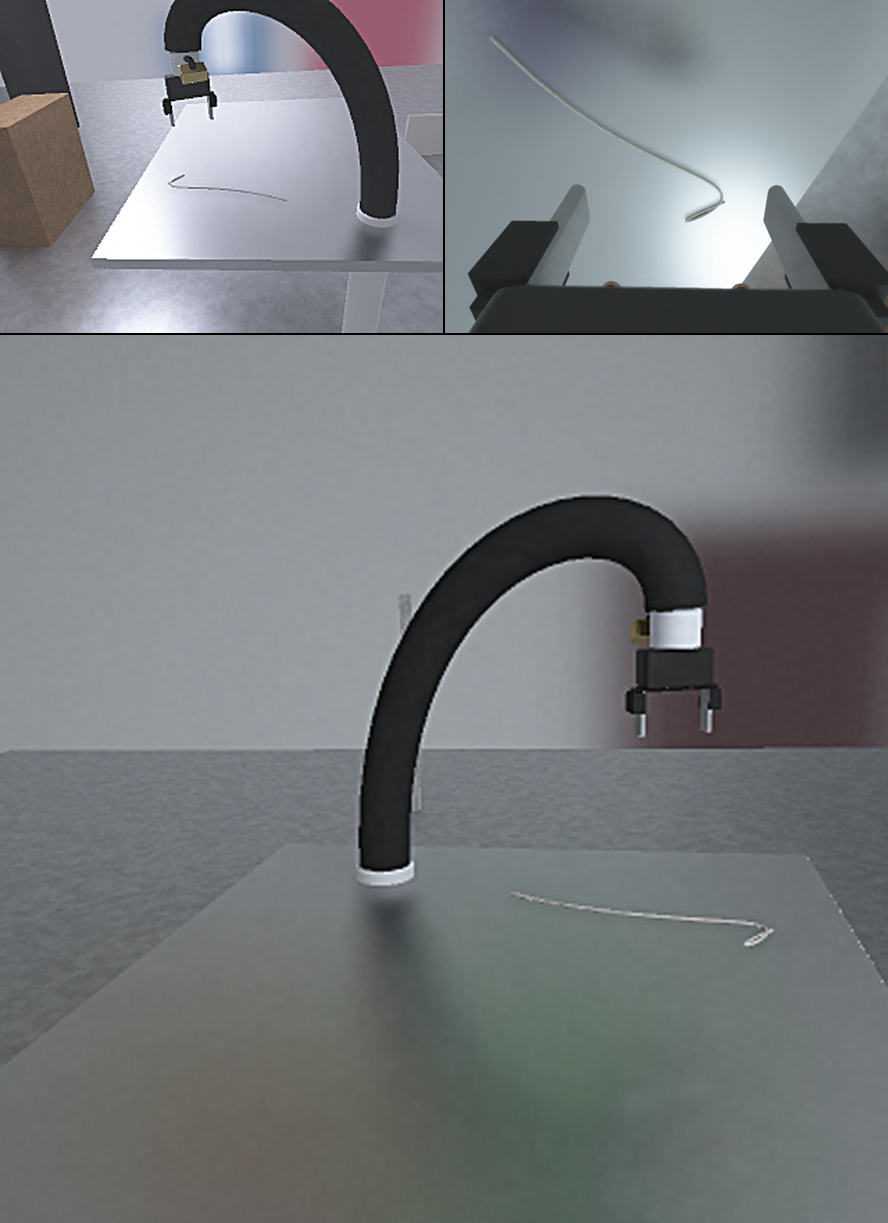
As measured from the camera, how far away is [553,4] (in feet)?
1.009

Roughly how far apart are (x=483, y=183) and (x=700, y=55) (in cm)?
34.8

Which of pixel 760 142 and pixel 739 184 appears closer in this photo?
pixel 760 142

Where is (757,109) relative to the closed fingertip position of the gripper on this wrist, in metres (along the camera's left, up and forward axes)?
(-0.106, 0.088, 0.210)

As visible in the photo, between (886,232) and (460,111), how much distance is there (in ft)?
4.929

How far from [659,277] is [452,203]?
13.30 inches

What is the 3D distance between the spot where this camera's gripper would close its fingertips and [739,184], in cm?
27.5

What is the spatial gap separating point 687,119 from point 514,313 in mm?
313

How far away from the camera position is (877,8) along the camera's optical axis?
0.298 metres

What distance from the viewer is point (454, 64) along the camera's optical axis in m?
0.339

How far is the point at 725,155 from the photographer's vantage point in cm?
37.7

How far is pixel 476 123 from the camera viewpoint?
37.1 cm

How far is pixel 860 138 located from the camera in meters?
1.035

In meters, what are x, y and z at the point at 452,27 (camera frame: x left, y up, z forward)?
(0.240, 0.156, 0.321)

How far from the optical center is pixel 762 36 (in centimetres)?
31.4

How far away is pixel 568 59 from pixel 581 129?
84 millimetres

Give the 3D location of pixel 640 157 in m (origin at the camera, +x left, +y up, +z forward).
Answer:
(0.035, 0.013, 0.383)

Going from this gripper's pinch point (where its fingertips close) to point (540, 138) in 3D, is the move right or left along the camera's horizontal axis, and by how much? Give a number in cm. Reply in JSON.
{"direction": "left", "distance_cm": 17.1}

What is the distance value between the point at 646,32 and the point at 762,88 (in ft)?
0.484

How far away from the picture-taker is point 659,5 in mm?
304

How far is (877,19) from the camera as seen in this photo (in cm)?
30.2

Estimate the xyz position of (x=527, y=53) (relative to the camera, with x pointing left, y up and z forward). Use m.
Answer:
(0.160, 0.131, 0.330)

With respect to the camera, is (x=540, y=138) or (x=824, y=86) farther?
(x=540, y=138)
